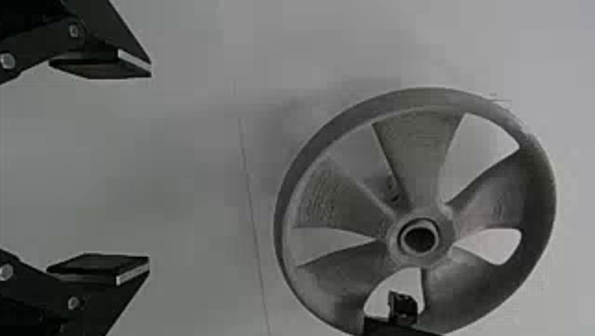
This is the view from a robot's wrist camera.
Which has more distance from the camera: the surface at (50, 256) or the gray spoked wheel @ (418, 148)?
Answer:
The surface at (50, 256)
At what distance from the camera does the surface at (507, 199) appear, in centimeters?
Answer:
40cm
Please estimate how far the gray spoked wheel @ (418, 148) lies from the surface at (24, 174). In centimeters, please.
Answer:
51cm
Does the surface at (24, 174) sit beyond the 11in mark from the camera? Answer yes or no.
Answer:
Yes
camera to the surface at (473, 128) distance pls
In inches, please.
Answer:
18in
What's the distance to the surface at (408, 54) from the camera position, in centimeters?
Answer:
42cm
